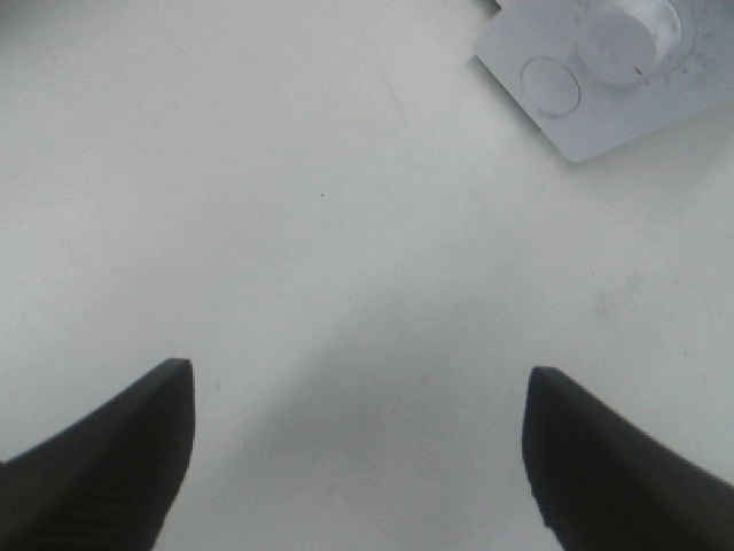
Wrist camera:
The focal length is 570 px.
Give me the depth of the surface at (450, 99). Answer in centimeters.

Estimated at 33.8 cm.

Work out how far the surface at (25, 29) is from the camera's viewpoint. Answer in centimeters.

Roughly 28.1 cm from the viewpoint.

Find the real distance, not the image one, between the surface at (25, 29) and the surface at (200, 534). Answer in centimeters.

Approximately 25.6 cm.

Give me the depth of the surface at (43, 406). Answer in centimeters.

About 26.0 cm from the camera.

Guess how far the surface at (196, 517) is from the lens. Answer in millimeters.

Roughly 269 mm.

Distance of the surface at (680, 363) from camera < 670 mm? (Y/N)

Y.

